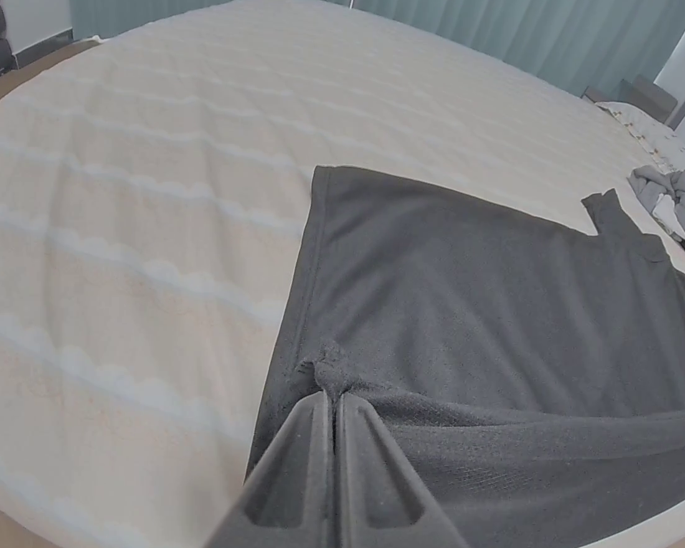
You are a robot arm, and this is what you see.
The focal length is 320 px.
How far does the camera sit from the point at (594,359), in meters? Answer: Its depth is about 0.239 meters.
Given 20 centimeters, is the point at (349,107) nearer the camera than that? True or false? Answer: False.
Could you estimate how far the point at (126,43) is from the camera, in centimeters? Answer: 40.0 centimeters, roughly.
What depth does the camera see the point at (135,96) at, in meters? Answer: Close to 0.312 meters.
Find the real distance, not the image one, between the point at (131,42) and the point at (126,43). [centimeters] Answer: Approximately 1.3 centimeters.
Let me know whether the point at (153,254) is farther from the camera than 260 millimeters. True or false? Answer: False.
